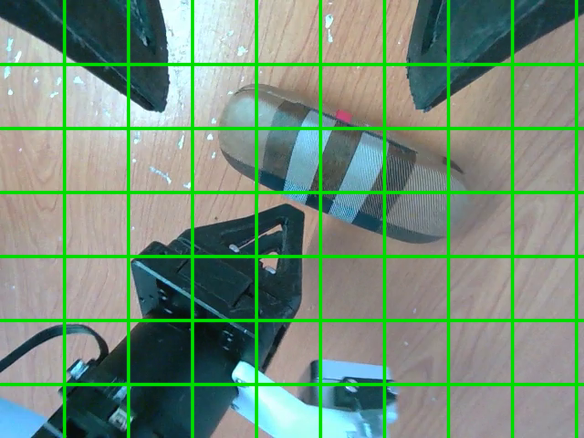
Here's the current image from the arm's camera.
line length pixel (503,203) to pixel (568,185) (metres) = 0.038
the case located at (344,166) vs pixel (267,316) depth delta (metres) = 0.064
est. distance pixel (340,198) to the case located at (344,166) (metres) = 0.020
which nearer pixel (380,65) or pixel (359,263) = pixel (380,65)
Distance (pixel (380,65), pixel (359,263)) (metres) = 0.143
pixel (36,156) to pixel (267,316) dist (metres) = 0.285
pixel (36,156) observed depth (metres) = 0.306
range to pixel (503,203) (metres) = 0.237
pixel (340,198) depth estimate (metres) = 0.213
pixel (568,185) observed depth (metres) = 0.223
